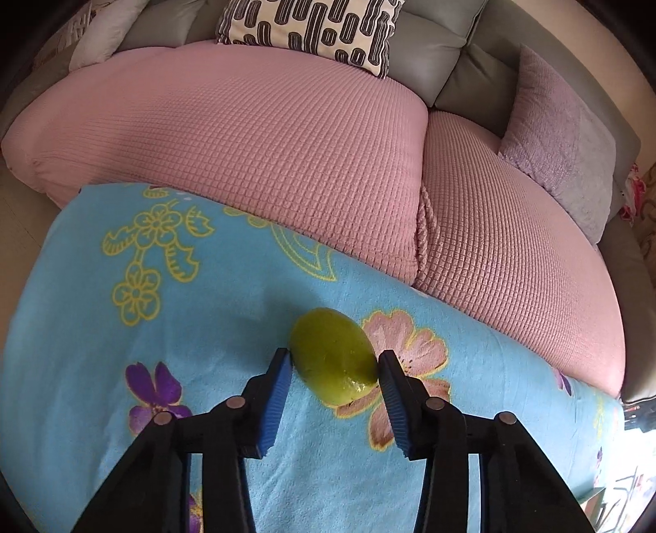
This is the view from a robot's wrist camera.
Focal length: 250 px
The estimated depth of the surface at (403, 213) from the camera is 23.8cm.
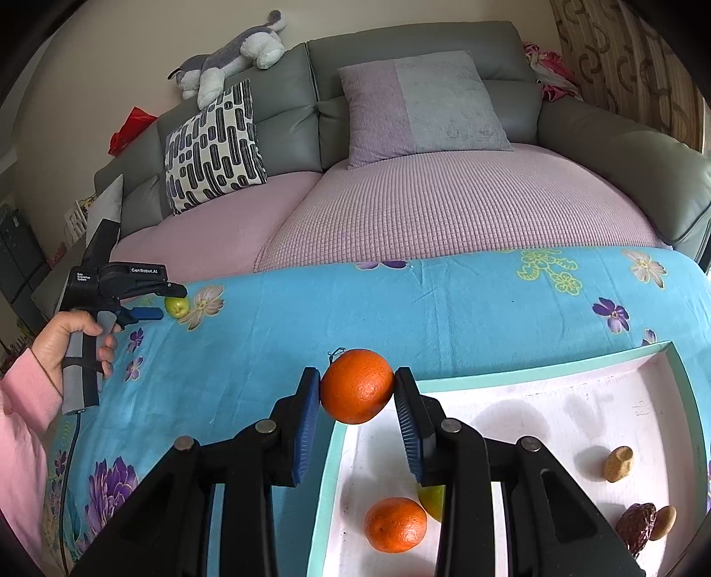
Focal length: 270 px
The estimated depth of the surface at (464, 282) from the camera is 25.6cm.
